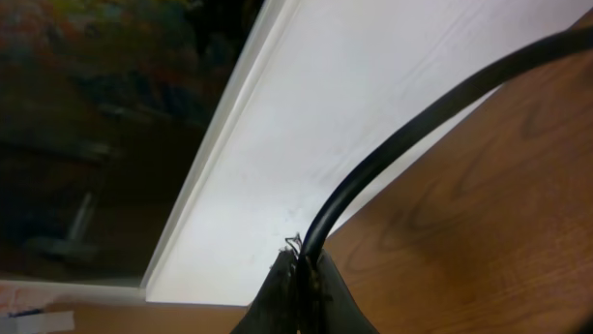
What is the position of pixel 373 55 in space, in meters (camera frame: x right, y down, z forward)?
(0.107, -0.153, 0.430)

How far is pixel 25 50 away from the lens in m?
1.38

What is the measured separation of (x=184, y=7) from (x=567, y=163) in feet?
7.91

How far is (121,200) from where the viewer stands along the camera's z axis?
1.17 metres

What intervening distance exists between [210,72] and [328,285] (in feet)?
6.54

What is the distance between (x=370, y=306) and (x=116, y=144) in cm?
119.3

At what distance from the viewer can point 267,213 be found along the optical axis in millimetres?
699

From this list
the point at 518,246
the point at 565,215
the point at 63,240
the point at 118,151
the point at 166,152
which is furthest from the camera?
the point at 166,152

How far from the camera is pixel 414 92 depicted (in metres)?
0.49

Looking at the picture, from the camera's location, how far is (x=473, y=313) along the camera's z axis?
1.474ft

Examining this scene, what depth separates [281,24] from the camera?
0.39m

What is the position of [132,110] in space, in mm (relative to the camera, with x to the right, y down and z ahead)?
(-769, -263, 1461)

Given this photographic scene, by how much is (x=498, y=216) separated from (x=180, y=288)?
87.8 centimetres

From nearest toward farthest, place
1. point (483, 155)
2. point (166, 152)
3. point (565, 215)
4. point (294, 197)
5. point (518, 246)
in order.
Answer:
point (565, 215) → point (518, 246) → point (483, 155) → point (294, 197) → point (166, 152)

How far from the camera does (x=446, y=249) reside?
510 mm

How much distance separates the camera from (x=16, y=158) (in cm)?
108.4

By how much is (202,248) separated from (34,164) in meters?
0.79

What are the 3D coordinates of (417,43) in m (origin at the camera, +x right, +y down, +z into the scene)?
(0.165, -0.169, 0.423)

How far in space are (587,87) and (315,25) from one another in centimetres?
35.2

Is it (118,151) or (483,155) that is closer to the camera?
(483,155)

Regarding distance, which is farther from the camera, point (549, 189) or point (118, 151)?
point (118, 151)

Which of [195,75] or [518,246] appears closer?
[518,246]

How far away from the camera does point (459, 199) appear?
0.51m
